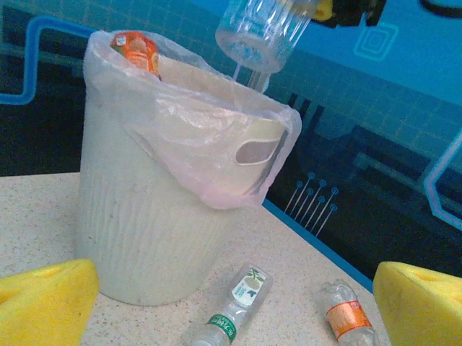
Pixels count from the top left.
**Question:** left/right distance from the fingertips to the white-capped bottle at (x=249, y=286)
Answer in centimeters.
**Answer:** 2.1cm to the right or so.

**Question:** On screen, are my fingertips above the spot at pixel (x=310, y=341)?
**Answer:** Yep.

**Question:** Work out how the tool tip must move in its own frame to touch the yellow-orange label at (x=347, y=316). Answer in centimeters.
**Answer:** Go 17.9cm to the right, 33.2cm down and 22.5cm forward.

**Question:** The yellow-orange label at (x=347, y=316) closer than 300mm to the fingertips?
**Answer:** Nope

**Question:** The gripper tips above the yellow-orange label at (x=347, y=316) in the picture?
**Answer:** Yep.

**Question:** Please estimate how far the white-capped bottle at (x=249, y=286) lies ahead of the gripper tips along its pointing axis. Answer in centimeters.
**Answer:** Something like 22.1cm.

